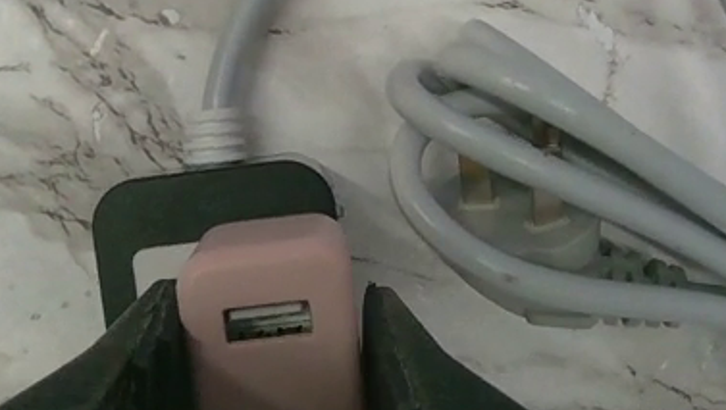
[request] camera to the point at (570,222) distance pls
Reply in plain English.
[reply] The camera is 16.8 cm from the point at (570,222).
[request] camera to the point at (0,222) distance pls
Reply in plain English.
[reply] The camera is 19.2 cm from the point at (0,222).
[request] camera to the point at (255,31) distance pls
Reply in plain English.
[reply] The camera is 19.1 cm from the point at (255,31).
[request] camera to the point at (239,378) distance pls
Reply in plain English.
[reply] The camera is 12.3 cm from the point at (239,378).
[request] camera to the point at (4,76) distance pls
Reply in plain English.
[reply] The camera is 19.0 cm from the point at (4,76).
